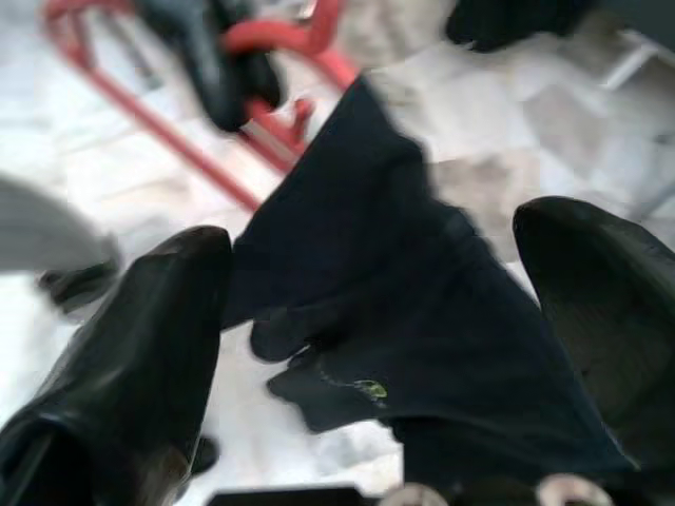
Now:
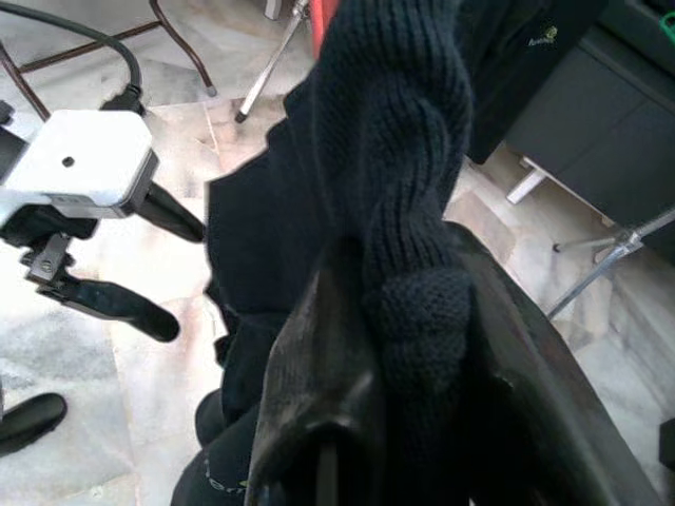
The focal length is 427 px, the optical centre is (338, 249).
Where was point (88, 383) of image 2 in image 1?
hidden
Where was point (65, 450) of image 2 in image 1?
hidden
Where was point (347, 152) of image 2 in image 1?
moved
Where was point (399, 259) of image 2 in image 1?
moved
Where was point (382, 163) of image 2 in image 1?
moved
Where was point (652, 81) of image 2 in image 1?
out of view
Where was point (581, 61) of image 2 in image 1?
out of view
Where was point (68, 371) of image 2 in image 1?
hidden
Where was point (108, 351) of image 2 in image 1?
hidden
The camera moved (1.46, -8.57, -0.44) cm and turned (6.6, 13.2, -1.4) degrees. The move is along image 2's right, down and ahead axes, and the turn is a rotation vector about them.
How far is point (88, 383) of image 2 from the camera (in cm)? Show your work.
Match in image 1: hidden, so can't triangulate
Depth by eye ≈ 79.3 cm
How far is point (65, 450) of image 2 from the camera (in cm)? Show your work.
Match in image 1: hidden, so can't triangulate
Depth by eye ≈ 73.3 cm
